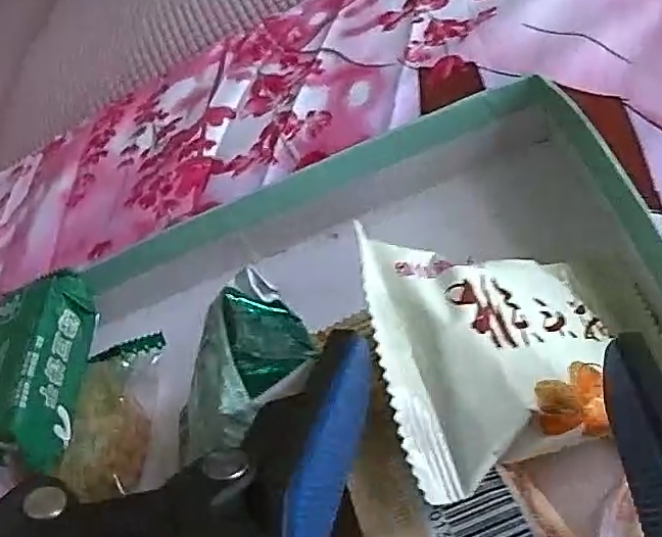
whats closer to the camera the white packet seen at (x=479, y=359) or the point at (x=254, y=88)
the white packet seen at (x=479, y=359)
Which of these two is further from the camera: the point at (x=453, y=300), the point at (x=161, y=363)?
the point at (x=161, y=363)
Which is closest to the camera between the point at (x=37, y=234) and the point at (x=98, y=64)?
the point at (x=37, y=234)
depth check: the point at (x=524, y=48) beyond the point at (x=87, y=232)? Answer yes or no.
no
